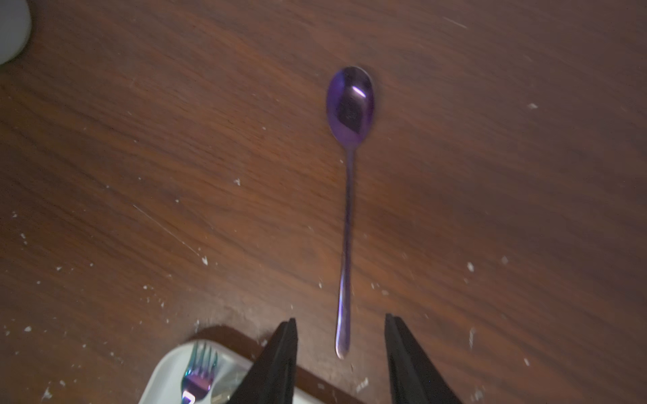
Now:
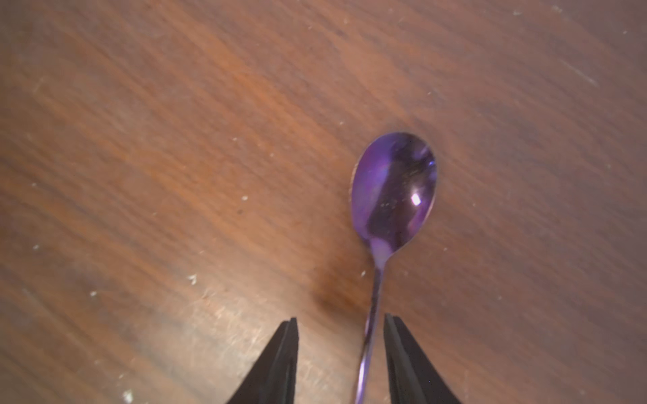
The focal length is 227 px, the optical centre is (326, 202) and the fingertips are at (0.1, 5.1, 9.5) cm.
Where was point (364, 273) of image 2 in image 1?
[342, 161]
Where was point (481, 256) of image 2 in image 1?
[412, 140]
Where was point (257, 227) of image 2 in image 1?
[273, 144]
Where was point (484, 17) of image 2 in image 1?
[394, 0]
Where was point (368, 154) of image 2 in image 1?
[331, 84]
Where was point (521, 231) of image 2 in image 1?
[434, 120]
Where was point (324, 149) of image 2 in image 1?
[308, 92]
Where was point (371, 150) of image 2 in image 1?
[333, 81]
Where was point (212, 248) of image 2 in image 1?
[248, 161]
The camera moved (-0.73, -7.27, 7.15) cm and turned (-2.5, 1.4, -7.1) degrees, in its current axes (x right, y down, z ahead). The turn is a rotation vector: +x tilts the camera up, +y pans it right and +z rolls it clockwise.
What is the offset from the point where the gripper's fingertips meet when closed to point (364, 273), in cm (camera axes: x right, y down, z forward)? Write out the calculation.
Same point in image 1: (342, 161)
Lens distortion: small
Without the rotation = (342, 161) rotated by (2.5, -1.4, 7.1) degrees = (342, 153)
Disparity in y = 153 - 273 = -120 px
Pixels from centre = 153 - 202 = -49 px
Depth = (focal length * move down - pixels from centre * move ahead) / disparity = (227 * (-7.27) - (-49) * 7.15) / (-120) = (-1650.29 - (-350.35)) / (-120) = -1299.94 / (-120) = 10.8 cm
Right of the camera ≈ 1.8 cm
Down from the camera ≈ 3.1 cm
Offset = (right, down, depth) - fingertips = (1.8, 3.1, 10.8) - (0.1, 5.1, 9.5) = (1.7, -2.0, 1.3) cm
Between the fingers? no
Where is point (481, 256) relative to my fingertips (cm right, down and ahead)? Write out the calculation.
Same point in image 1: (412, 140)
Lens distortion: small, but non-square pixels can throw off triangulation
Depth ≈ 11.2 cm
Right of the camera ≈ 7.6 cm
Down from the camera ≈ 2.5 cm
Offset = (right, down, depth) - fingertips = (7.6, 2.5, 11.2) - (0.1, 5.1, 9.5) = (7.5, -2.6, 1.7) cm
Between the fingers? no
